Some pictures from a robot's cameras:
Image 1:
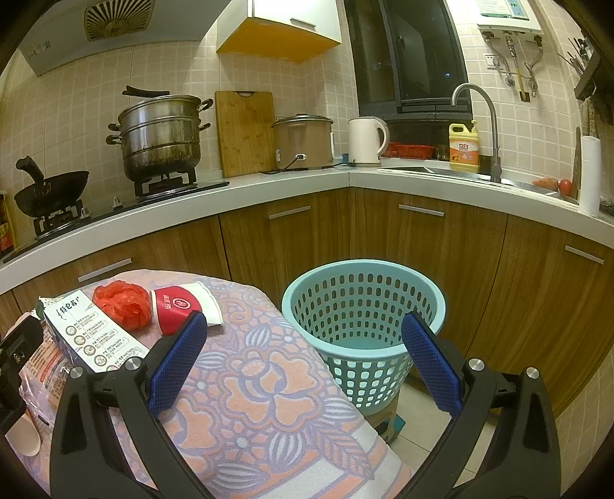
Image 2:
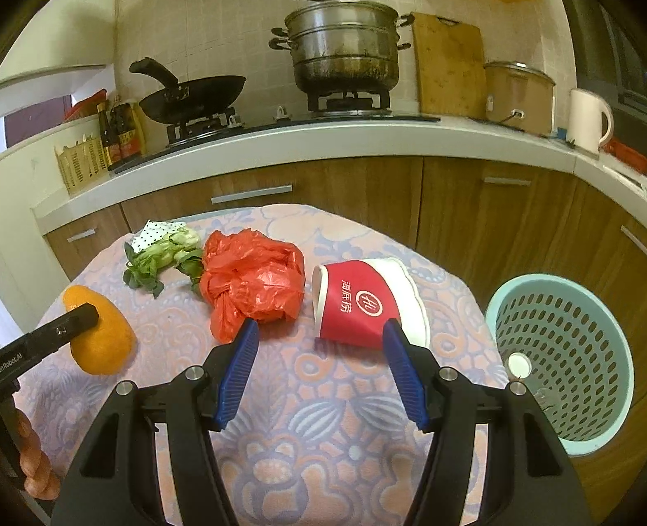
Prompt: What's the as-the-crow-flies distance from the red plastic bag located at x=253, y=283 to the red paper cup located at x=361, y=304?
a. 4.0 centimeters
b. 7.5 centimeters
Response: b

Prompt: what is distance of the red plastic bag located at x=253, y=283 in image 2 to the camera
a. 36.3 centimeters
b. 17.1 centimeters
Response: b

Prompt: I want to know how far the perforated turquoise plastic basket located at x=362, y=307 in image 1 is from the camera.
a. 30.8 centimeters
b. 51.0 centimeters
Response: b

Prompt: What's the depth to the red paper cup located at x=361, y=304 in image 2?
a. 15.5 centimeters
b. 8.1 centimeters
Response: a

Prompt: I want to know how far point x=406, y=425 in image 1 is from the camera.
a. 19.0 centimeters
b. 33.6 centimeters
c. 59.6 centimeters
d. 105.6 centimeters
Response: c

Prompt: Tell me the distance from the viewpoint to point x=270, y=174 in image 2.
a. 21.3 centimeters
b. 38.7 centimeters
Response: b

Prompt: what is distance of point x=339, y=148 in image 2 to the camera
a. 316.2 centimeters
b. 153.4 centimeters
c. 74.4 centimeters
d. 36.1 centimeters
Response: d

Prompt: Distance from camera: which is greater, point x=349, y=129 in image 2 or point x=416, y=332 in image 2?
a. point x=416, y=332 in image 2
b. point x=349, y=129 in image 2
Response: b

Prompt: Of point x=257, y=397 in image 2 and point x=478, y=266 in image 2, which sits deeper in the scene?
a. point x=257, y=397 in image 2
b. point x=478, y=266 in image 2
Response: b

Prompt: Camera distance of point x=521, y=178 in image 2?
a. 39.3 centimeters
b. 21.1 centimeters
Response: a

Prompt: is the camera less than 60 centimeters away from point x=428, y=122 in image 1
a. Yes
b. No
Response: b

